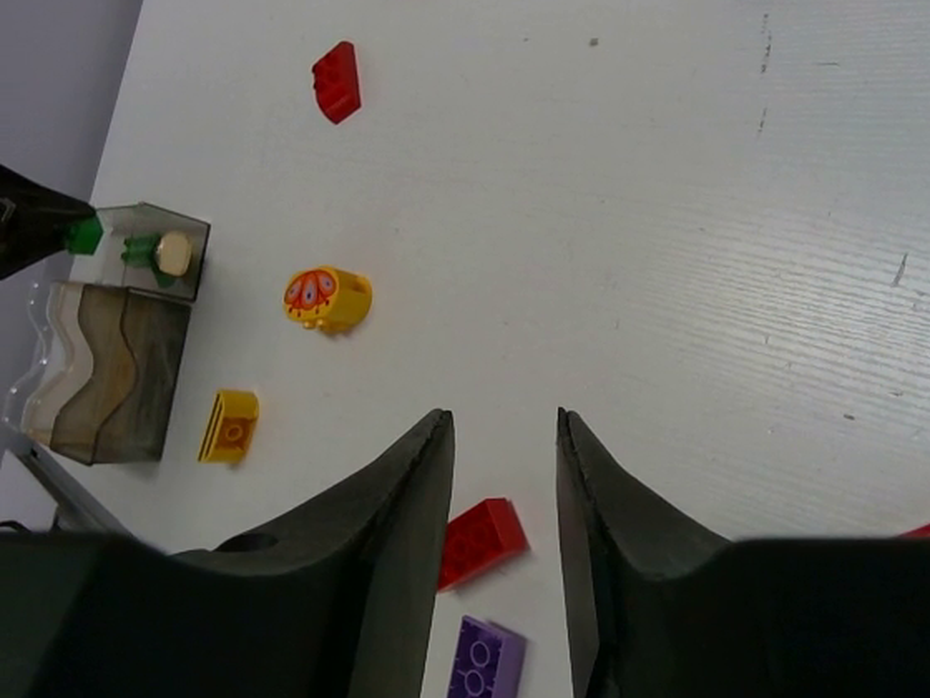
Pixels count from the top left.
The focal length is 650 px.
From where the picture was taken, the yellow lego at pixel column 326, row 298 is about 46.4 cm away.
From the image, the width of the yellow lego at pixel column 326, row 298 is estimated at 4.5 cm.
